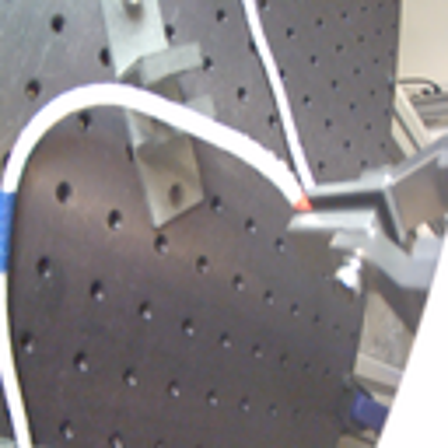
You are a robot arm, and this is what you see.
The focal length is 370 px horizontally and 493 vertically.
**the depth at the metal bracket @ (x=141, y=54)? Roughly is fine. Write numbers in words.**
one hundred fifty-five millimetres

